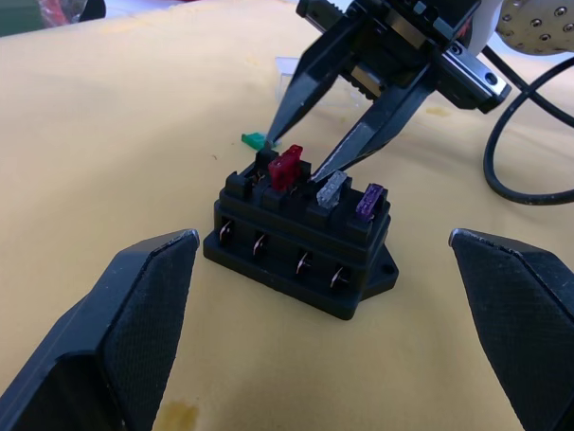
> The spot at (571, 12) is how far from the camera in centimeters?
20.3 cm
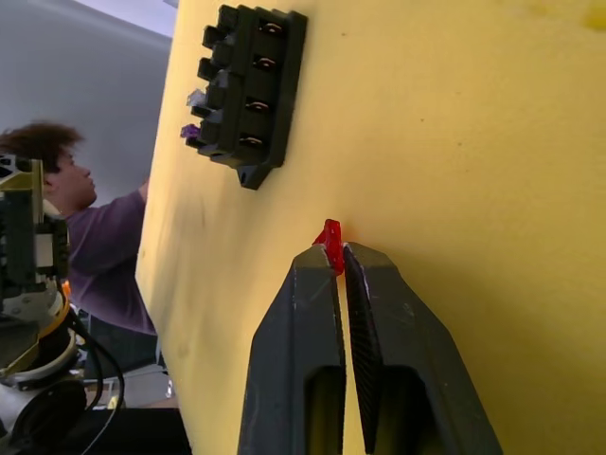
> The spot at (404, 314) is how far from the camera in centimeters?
7.0 cm
